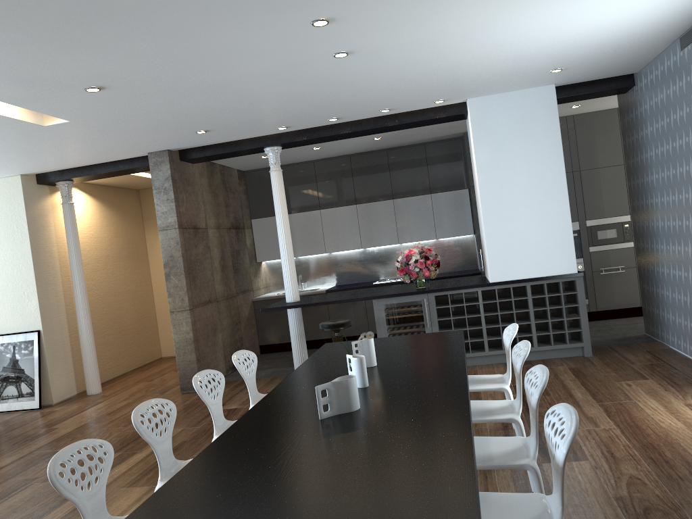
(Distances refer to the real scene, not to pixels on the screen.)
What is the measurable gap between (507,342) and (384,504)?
8.28 feet

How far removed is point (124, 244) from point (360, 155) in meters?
4.15

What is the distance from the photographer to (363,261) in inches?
394

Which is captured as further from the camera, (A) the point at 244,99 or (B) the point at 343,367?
(A) the point at 244,99

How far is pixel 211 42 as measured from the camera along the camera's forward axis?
393 cm

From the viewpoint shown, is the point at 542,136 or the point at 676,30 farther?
the point at 542,136

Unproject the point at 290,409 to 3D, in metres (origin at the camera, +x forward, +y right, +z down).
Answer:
(3.19, -0.30, 0.80)

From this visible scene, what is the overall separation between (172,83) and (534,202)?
3.97m

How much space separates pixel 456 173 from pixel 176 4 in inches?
259

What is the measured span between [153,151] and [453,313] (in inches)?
162

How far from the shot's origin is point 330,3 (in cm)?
355

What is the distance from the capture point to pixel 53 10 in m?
3.18

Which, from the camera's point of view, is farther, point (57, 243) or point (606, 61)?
point (57, 243)

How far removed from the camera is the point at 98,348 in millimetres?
8828

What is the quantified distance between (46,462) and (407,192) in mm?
6215

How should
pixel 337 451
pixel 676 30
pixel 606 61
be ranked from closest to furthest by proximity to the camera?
pixel 337 451, pixel 676 30, pixel 606 61

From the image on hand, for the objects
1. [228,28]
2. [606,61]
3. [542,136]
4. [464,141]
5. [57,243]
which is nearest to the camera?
[228,28]

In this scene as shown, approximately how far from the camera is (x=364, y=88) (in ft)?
18.5

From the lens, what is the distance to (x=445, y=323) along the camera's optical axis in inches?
281

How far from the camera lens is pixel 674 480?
340cm

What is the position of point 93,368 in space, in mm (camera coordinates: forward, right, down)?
(8109, -3415, 1477)

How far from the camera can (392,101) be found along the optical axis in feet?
20.7

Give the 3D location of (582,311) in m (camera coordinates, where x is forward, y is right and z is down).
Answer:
(6.58, 2.60, 0.57)
